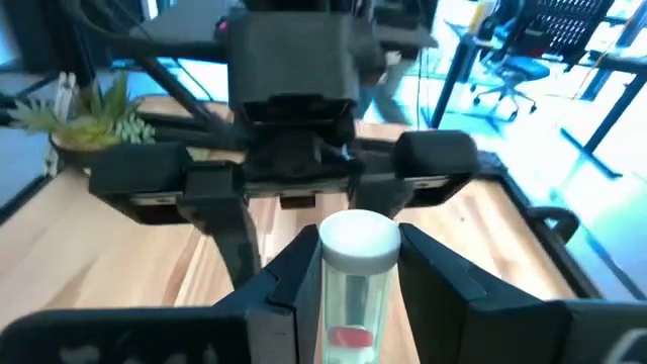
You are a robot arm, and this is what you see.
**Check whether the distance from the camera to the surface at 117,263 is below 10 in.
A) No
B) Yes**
A

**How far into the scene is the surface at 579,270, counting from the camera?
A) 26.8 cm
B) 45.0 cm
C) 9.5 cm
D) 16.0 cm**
B

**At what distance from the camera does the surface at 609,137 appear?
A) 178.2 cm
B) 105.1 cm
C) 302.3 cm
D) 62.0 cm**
C

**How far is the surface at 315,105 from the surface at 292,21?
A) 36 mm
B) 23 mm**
A

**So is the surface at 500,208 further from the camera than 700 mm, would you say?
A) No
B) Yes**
A

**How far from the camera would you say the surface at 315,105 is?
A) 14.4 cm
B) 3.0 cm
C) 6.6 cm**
A

